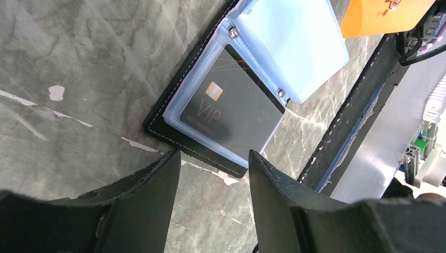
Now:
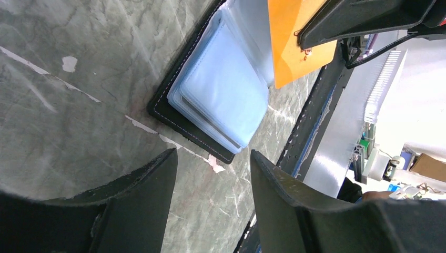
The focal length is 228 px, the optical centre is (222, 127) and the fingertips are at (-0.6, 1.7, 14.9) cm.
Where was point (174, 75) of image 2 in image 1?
[171, 92]
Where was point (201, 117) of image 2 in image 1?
[202, 134]
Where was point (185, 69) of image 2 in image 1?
[185, 84]
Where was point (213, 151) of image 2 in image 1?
[220, 166]
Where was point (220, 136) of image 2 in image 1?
[227, 151]
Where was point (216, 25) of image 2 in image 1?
[222, 34]
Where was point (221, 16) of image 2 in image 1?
[229, 23]
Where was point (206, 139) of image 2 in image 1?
[211, 155]
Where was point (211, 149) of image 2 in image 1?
[217, 164]
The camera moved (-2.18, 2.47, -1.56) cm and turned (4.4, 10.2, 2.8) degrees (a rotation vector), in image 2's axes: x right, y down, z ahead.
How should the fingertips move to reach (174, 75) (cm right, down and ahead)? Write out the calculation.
Same point in image 1: (171, 92)
Lens distortion: small
Without the rotation = (171, 92) rotated by (-4.4, -10.2, -2.8) degrees = (125, 112)
Parallax in x = 125 - 174 = -49 px
Pixels from centre = 125 - 222 = -97 px
Depth = (focal length * move right - pixels from centre * move ahead) / parallax = (228 * (-2.18) - (-97) * (-1.56)) / (-49) = (-497.04 - 151.32) / (-49) = -648.36 / (-49) = 13.2 cm
Right of the camera = (x - centre x) * depth / focal length = (174 - 222) * 13.2 / 228 = -2.8 cm
Down from the camera = (y - centre y) * depth / focal length = (75 - 127) * 13.2 / 228 = -3.0 cm
Offset = (right, down, depth) - fingertips = (-2.8, -3.0, 13.2) - (-0.6, 1.7, 14.9) = (-2.2, -4.7, -1.7) cm
Between the fingers? no
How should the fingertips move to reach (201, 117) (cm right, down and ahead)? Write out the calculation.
Same point in image 1: (202, 134)
Lens distortion: small
Without the rotation = (202, 134) rotated by (-4.4, -10.2, -2.8) degrees = (161, 154)
Parallax in x = 161 - 201 = -40 px
Pixels from centre = 161 - 222 = -61 px
Depth = (focal length * move right - pixels from centre * move ahead) / parallax = (228 * (-2.18) - (-61) * (-1.56)) / (-40) = (-497.04 - 95.16) / (-40) = -592.2 / (-40) = 14.8 cm
Right of the camera = (x - centre x) * depth / focal length = (201 - 222) * 14.8 / 228 = -1.4 cm
Down from the camera = (y - centre y) * depth / focal length = (117 - 127) * 14.8 / 228 = -0.6 cm
Offset = (right, down, depth) - fingertips = (-1.4, -0.6, 14.8) - (-0.6, 1.7, 14.9) = (-0.8, -2.3, -0.1) cm
Between the fingers? no
